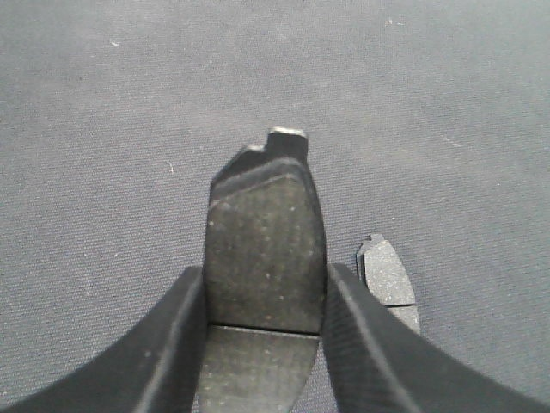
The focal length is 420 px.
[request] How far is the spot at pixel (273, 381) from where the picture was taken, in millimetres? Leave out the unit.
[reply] 124
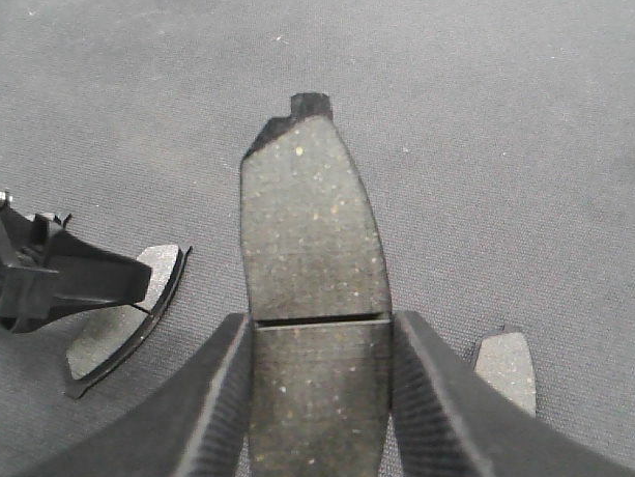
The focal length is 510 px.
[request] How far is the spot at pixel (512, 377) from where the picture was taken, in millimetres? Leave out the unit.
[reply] 277
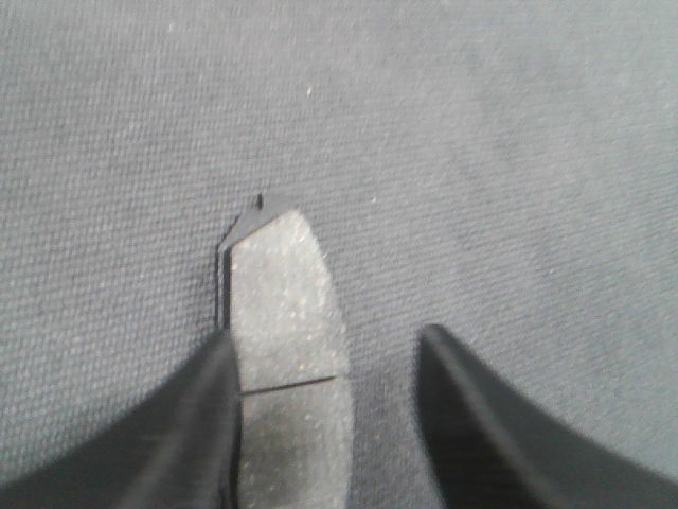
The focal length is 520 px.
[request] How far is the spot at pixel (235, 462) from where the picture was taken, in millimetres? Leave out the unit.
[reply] 136
